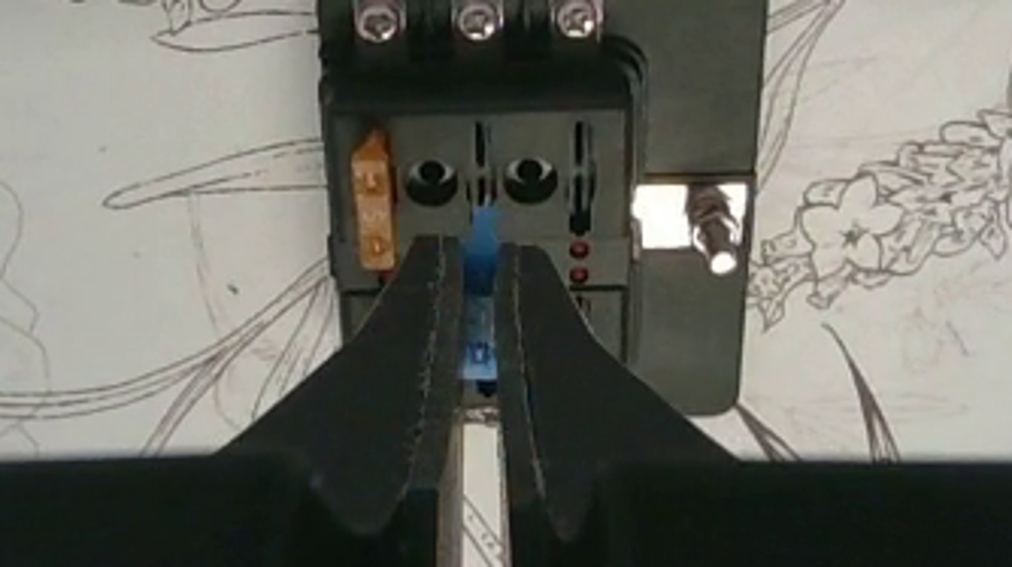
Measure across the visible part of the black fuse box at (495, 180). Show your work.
Physical size ≈ 7.1 cm
Opposite edges: (325, 180), (755, 180)
Apparent size = 755 - 325 = 430 px
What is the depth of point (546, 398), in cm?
9.2
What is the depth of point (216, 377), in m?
0.220
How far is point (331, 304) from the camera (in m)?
0.214
